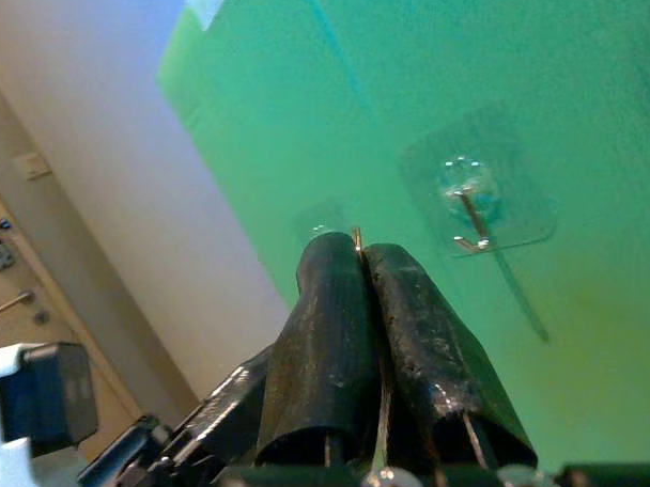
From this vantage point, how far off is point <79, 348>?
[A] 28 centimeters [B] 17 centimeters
B
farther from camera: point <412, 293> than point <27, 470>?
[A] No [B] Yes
A
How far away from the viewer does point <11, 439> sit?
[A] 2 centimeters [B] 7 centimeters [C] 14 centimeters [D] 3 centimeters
C
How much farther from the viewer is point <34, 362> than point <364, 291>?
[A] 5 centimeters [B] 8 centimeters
B
